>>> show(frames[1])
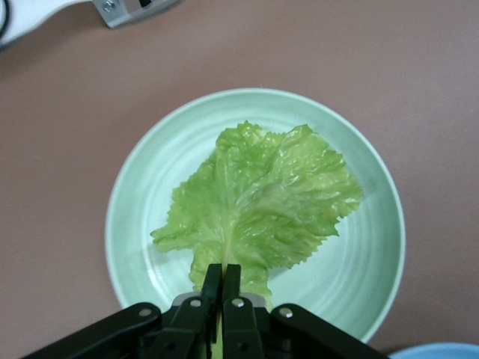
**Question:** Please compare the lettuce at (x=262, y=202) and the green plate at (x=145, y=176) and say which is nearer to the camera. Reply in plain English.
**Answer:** From the camera's viewpoint, the closer of the lettuce at (x=262, y=202) and the green plate at (x=145, y=176) is the lettuce.

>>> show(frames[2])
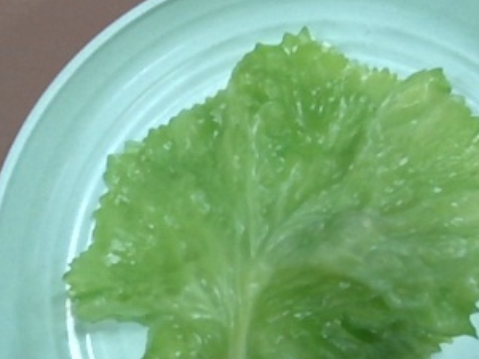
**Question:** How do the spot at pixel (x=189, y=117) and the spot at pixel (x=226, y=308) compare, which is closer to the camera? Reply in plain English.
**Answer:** Between the spot at pixel (x=189, y=117) and the spot at pixel (x=226, y=308), the lens is nearest to the spot at pixel (x=226, y=308).

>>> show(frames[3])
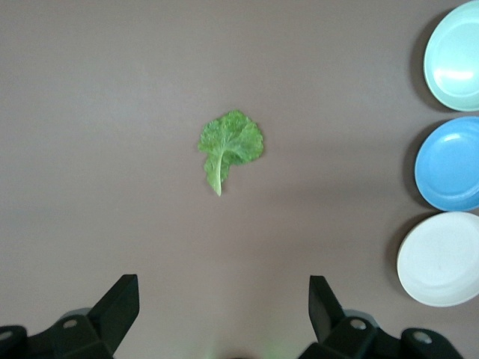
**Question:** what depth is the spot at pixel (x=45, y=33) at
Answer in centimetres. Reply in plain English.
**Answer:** From where the picture was taken, the spot at pixel (x=45, y=33) is about 56 cm away.

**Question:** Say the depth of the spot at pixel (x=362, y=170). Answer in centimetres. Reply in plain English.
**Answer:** The depth of the spot at pixel (x=362, y=170) is 62 cm.

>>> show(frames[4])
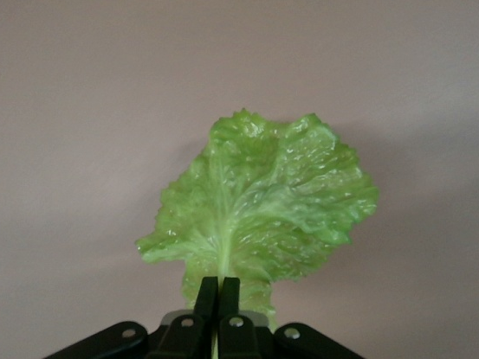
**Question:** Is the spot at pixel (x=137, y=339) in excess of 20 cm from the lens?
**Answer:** no

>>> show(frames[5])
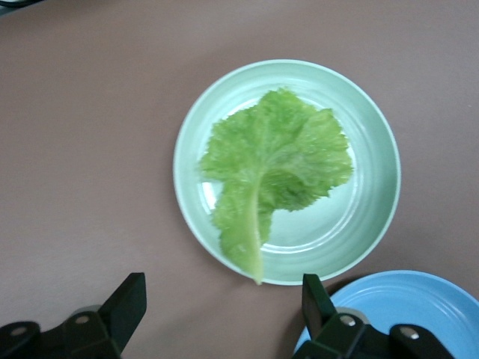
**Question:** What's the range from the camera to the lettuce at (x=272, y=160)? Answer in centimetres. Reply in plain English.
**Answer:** The lettuce at (x=272, y=160) appears at a camera distance of 25 cm.

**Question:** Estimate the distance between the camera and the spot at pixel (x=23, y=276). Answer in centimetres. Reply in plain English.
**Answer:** Seen from the camera, the spot at pixel (x=23, y=276) lies at a depth of 25 cm.

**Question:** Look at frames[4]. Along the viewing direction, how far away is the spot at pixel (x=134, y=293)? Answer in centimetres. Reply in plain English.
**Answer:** The range from the camera to the spot at pixel (x=134, y=293) is 29 cm.

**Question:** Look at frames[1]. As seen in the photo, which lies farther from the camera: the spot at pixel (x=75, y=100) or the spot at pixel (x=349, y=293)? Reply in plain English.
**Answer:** Between the spot at pixel (x=75, y=100) and the spot at pixel (x=349, y=293), the greater distance from the camera belongs to the spot at pixel (x=75, y=100).

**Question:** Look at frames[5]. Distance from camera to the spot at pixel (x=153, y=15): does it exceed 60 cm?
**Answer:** no

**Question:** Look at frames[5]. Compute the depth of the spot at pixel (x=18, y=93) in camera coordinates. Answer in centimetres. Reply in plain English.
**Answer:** The camera is separated from the spot at pixel (x=18, y=93) by 27 cm.

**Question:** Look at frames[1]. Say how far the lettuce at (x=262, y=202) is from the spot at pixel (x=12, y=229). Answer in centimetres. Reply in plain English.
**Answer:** In the real scene, the lettuce at (x=262, y=202) and the spot at pixel (x=12, y=229) are separated by 19 cm, point to point.

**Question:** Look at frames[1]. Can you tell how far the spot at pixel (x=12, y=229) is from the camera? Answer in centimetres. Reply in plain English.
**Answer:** Looking through the camera, the spot at pixel (x=12, y=229) is about 22 cm away.

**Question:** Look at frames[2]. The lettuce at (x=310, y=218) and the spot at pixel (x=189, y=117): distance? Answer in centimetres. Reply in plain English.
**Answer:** The segment joining the lettuce at (x=310, y=218) and the spot at pixel (x=189, y=117) has a length of 6 cm.

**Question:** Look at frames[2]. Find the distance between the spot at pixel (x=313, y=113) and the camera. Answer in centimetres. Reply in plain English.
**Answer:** The distance between the lens and the spot at pixel (x=313, y=113) is 19 cm.

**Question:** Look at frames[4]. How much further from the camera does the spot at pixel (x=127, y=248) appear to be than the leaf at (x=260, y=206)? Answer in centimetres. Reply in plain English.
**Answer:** The spot at pixel (x=127, y=248) is farther from the camera than the leaf at (x=260, y=206) by 12 cm.

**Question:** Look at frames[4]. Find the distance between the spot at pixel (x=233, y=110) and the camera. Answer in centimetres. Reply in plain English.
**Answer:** The spot at pixel (x=233, y=110) lies at roughly 28 cm from the camera.

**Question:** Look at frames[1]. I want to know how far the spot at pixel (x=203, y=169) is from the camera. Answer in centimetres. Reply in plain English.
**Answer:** The depth of the spot at pixel (x=203, y=169) is 20 cm.

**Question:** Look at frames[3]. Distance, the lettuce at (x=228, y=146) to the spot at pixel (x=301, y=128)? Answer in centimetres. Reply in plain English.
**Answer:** distance from the lettuce at (x=228, y=146) to the spot at pixel (x=301, y=128) is roughly 16 cm

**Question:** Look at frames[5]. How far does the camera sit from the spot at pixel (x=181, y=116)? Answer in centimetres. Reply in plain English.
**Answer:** The spot at pixel (x=181, y=116) has a depth from the camera of 28 cm.

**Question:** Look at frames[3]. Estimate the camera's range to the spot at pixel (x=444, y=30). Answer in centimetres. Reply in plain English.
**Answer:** The z-distance from the camera to the spot at pixel (x=444, y=30) is 55 cm.

